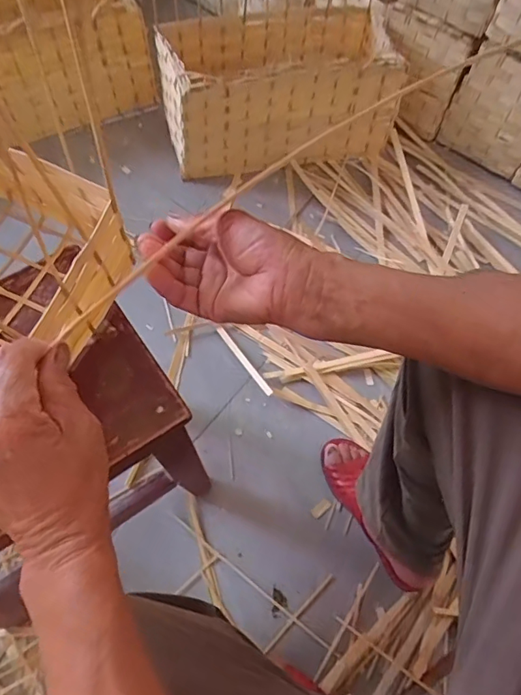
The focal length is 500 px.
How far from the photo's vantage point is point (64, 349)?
32.5 centimetres

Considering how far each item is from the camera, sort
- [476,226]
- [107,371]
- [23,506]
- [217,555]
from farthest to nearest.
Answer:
[476,226]
[217,555]
[107,371]
[23,506]

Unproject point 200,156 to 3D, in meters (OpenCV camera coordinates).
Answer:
(-0.118, -0.376, 0.986)

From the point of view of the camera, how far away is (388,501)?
0.582 metres

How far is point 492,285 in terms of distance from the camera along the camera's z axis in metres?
0.321

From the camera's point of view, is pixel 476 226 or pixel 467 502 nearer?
pixel 467 502

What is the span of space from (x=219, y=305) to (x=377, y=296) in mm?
113

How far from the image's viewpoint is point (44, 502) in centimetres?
26.4

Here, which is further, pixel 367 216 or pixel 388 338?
pixel 367 216

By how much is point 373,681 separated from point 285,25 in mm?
1162

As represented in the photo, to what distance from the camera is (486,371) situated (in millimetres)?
317

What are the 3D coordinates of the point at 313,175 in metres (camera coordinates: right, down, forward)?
(0.109, -0.354, 1.034)

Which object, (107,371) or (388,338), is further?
(107,371)

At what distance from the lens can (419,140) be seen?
1091 mm

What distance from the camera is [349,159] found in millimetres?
1050

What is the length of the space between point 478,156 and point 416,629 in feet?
2.891

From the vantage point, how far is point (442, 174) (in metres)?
1.041

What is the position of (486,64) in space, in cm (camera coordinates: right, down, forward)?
(39.8, -49.9, 89.3)

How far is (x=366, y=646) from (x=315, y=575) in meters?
0.110

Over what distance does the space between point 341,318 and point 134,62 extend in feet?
3.187

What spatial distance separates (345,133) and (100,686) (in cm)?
101.3

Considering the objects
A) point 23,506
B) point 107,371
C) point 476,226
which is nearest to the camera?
point 23,506

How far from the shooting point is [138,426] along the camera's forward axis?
1.360ft
